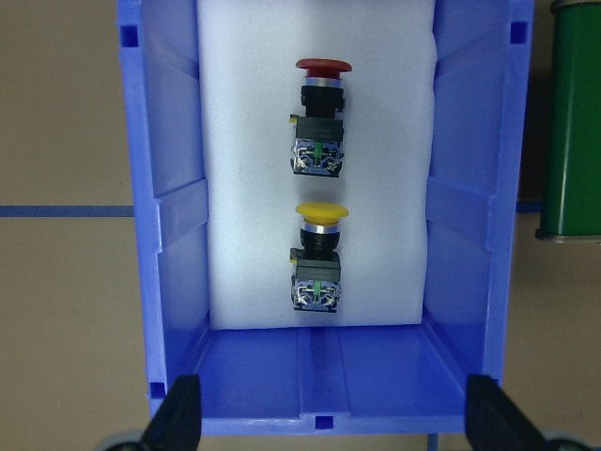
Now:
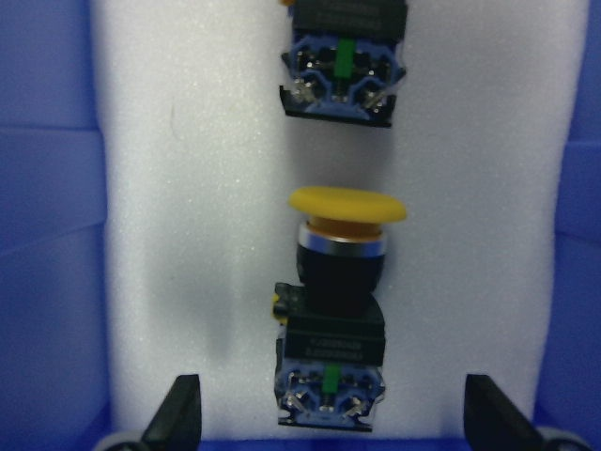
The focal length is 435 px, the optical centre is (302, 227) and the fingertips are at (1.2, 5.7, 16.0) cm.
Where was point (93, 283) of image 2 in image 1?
[204, 251]
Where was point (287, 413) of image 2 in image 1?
[298, 306]
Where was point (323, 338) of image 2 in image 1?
[312, 269]
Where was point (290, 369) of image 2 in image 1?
[298, 284]
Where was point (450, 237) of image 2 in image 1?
[374, 223]
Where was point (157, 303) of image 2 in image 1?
[232, 260]
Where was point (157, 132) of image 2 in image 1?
[233, 178]
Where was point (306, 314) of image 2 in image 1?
[305, 260]
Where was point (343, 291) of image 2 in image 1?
[321, 249]
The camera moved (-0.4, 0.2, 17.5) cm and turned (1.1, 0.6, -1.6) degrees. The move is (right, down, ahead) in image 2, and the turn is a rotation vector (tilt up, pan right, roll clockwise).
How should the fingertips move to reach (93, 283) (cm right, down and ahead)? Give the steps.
In image 1: (204, 251)
Lens distortion: small
Corrected for the turn = (204, 251) rotated by (-1.1, -0.6, 1.6) degrees = (198, 257)
Shift in x = 198 - 93 = 105 px
Pixels from centre = 198 - 302 = -104 px
Depth = (focal length * move right - pixels from centre * move ahead) / shift = (435 * (-0.4) - (-104) * 17.5) / 105 = (-174 - (-1820)) / 105 = 1646 / 105 = 15.7 cm
Right of the camera = (x - centre x) * depth / focal length = (93 - 302) * 15.7 / 435 = -7.5 cm
Down from the camera = (y - centre y) * depth / focal length = (283 - 227) * 15.7 / 435 = 2.0 cm
From the fingertips = (right, down, depth) - fingertips = (-7.5, 2.0, 15.7) - (1.2, 5.7, 16.0) = (-8.7, -3.7, -0.3) cm
Is that point where the fingertips would close? no
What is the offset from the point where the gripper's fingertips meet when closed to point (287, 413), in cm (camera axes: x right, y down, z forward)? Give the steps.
In image 1: (298, 306)
Lens distortion: small
Corrected for the turn = (298, 306) rotated by (-1.1, -0.6, 1.6) degrees = (291, 314)
Shift in y = 314 - 413 = -99 px
Pixels from centre = 314 - 227 = 87 px
Depth = (focal length * move down - pixels from centre * move ahead) / shift = (435 * 0.2 - 87 * 17.5) / (-99) = (87 - 1522.5) / (-99) = -1435.5 / (-99) = 14.5 cm
Right of the camera = (x - centre x) * depth / focal length = (287 - 302) * 14.5 / 435 = -0.5 cm
Down from the camera = (y - centre y) * depth / focal length = (413 - 227) * 14.5 / 435 = 6.2 cm
From the fingertips = (right, down, depth) - fingertips = (-0.5, 6.2, 14.5) - (1.2, 5.7, 16.0) = (-1.7, 0.5, -1.5) cm
Is that point where the fingertips would close? yes
